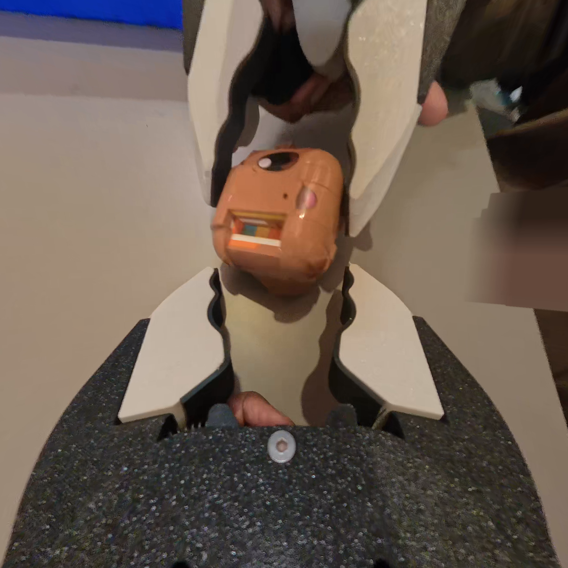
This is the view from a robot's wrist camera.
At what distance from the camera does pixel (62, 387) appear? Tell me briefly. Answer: 12.2 centimeters or so.
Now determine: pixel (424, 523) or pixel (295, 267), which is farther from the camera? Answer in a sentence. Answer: Pixel (295, 267) is the more distant one.
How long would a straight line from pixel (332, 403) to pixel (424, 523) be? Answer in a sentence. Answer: I get 10.5 centimeters.
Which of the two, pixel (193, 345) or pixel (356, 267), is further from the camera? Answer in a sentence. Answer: Pixel (356, 267), it's more distant.
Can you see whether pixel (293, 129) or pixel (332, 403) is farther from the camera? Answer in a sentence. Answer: Pixel (293, 129) sits farther back.
